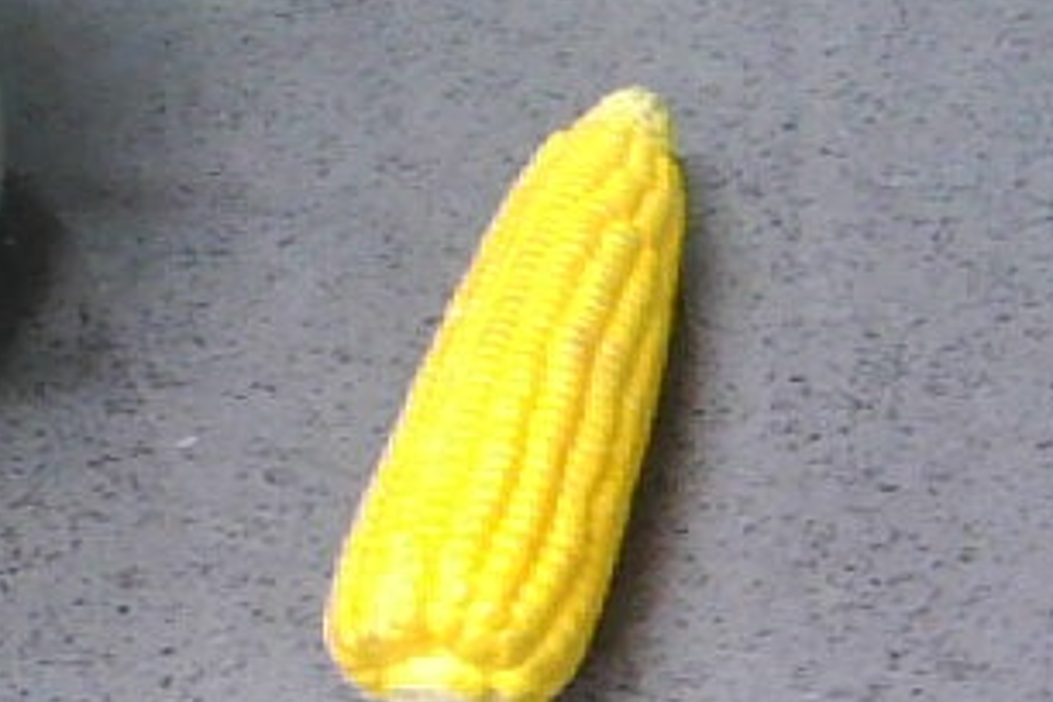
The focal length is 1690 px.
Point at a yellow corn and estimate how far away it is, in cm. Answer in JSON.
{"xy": [476, 559], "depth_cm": 31.2}
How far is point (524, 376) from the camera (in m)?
0.338
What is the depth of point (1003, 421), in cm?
38.3
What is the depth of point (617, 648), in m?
0.352
